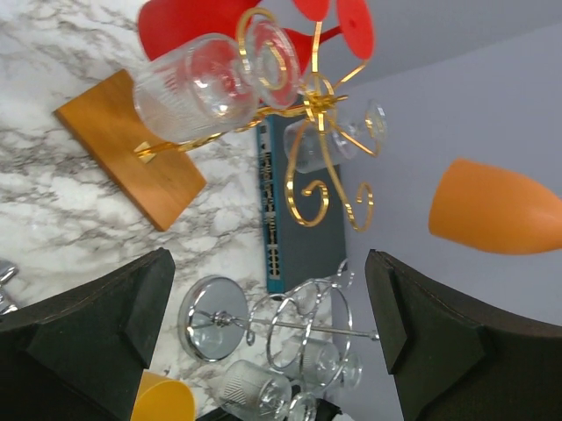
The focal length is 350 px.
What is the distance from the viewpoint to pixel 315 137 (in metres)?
0.418

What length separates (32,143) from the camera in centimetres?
40.8

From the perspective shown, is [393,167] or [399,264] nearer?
[399,264]

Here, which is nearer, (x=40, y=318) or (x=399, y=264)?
(x=40, y=318)

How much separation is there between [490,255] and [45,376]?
84.3 cm

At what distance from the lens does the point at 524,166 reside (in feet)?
2.352

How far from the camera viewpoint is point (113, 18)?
0.499 metres

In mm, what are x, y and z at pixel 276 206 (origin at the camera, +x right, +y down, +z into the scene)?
(-16, -17, 711)

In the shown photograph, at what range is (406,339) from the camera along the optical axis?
4.13 inches

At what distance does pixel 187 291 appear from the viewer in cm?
57.1

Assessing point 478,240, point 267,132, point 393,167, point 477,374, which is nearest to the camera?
point 477,374

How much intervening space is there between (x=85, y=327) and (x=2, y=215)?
39.7 centimetres

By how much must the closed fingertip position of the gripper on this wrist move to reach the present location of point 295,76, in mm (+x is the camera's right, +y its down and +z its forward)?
(15, -118, 98)

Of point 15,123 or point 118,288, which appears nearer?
point 118,288

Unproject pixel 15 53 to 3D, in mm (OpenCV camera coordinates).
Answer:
(-316, -189, 401)

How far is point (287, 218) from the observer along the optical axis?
2.407ft

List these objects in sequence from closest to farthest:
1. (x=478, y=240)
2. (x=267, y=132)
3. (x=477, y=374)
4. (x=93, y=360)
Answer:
(x=477, y=374)
(x=93, y=360)
(x=478, y=240)
(x=267, y=132)

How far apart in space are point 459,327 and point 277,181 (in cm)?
65.2

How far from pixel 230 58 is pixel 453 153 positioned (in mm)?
714

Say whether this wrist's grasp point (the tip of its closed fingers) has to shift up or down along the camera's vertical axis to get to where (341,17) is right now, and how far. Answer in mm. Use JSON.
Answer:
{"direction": "up", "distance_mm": 204}

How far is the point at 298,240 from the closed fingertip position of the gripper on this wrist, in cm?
61.1

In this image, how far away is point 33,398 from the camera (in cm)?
6.9

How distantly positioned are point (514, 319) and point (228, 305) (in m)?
0.577

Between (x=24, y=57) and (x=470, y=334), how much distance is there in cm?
53.0

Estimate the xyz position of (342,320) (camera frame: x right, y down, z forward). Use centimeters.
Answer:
(15.8, 28.8, 93.5)

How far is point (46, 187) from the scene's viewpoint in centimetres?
41.6

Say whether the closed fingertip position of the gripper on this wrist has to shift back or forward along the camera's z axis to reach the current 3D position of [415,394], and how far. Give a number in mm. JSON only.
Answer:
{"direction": "back", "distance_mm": 50}
